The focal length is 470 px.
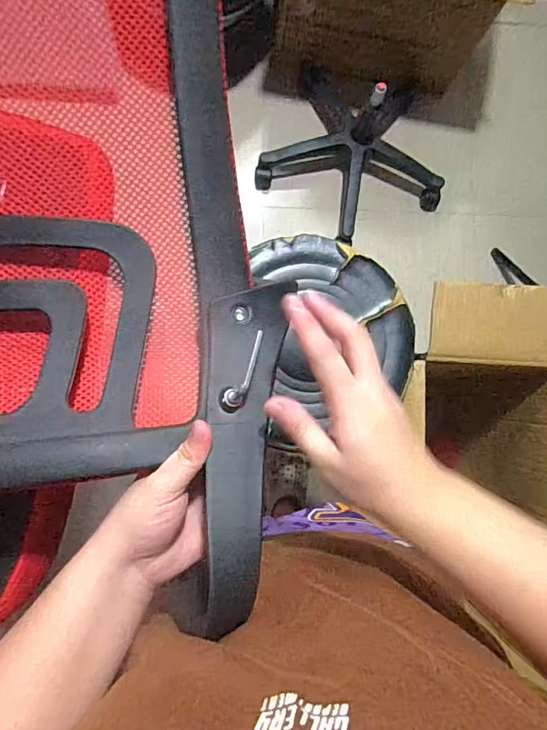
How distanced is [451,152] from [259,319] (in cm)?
118.6

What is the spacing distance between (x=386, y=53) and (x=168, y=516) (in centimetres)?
129.5

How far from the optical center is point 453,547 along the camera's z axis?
260mm

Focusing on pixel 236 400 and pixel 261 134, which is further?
pixel 261 134

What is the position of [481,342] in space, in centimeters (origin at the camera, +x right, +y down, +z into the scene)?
(32.5, -3.5, 73.3)

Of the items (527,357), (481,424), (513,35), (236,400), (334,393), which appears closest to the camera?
(334,393)

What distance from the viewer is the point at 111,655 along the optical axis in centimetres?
28.3

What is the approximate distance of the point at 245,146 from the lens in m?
1.245

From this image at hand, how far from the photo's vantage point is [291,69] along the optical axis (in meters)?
1.199

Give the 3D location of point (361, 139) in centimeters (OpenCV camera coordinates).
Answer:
(21.9, -56.2, 116.7)

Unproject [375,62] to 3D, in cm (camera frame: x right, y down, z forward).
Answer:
(26.2, -77.6, 120.1)

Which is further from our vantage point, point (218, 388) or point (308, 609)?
point (218, 388)

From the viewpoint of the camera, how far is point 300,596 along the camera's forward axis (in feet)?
0.962

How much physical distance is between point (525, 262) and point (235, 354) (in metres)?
1.252

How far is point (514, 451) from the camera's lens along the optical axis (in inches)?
34.04

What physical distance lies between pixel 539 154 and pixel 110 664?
144.7 centimetres

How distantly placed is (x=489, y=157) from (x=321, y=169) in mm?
458

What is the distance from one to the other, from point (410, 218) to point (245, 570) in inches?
46.71

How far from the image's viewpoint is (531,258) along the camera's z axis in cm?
130.8

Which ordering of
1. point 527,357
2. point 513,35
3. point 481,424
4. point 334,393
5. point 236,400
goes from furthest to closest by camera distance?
point 513,35, point 481,424, point 527,357, point 236,400, point 334,393

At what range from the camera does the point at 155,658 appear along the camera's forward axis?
26.7 cm

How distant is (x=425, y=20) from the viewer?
3.661ft

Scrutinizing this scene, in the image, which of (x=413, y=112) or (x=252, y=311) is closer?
(x=252, y=311)
